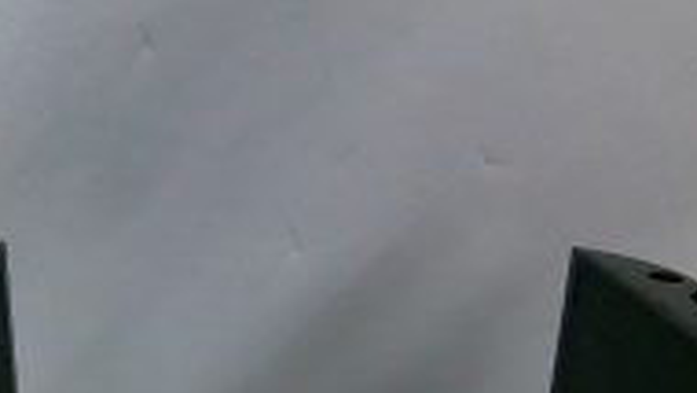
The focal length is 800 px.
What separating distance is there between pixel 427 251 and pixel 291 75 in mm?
39

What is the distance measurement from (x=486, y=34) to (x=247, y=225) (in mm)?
52

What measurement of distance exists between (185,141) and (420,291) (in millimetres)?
50

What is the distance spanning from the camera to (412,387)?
146mm

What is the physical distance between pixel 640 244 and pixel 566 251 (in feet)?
0.038

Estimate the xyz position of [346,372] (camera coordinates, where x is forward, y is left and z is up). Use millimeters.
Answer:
(147, 1, -32)

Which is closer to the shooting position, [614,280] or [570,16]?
[614,280]

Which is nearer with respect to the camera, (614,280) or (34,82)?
(614,280)

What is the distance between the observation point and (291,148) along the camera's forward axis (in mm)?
143

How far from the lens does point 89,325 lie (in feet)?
0.486

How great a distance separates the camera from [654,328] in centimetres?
9.0

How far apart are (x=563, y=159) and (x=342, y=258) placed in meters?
0.040

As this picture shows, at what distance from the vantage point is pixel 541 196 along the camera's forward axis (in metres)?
0.142

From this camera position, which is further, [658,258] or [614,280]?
[658,258]

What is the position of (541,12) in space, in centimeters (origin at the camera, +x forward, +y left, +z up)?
(13.9, -3.0, 2.9)

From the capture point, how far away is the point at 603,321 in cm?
10.0

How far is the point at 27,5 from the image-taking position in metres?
0.143

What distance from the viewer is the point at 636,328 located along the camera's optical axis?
93mm

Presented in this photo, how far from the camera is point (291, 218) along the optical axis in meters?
0.144

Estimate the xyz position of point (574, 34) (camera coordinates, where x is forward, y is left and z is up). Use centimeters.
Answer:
(13.9, -3.5, 2.6)
